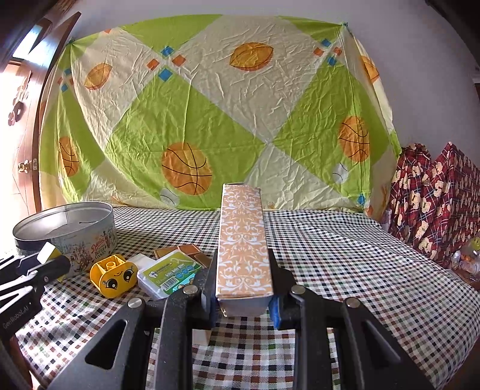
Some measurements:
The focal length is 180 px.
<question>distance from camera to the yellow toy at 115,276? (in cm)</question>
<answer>I'd say 16.9 cm.</answer>
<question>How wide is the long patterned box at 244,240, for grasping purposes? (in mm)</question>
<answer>roughly 25 mm</answer>
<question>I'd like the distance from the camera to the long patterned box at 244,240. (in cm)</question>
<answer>Roughly 9.4 cm from the viewpoint.</answer>
